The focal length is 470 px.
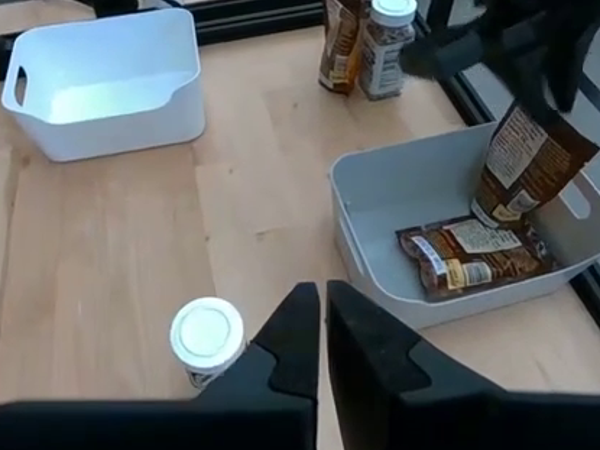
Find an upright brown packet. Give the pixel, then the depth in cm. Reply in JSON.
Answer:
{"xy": [526, 155], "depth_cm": 37.9}

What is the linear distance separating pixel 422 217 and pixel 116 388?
0.304 meters

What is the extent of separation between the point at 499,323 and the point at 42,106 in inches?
20.18

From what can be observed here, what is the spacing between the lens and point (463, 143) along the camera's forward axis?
420mm

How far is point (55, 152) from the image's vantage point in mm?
475

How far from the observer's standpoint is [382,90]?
0.536m

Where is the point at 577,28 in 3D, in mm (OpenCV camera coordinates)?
(178, -126, 308)

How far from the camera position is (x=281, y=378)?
6.3cm

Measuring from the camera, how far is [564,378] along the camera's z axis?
1.211 feet

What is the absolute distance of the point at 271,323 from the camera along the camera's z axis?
0.273 ft

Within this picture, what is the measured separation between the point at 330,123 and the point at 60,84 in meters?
0.322

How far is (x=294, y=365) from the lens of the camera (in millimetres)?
67

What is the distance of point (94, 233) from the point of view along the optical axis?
0.440 m

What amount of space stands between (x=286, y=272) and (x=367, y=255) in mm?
74

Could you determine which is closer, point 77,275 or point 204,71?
point 77,275

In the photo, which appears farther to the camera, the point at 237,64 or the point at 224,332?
the point at 237,64

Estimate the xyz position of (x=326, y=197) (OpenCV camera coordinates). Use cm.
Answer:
(2.5, -2.7, 46.7)

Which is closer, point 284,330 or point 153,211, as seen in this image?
point 284,330
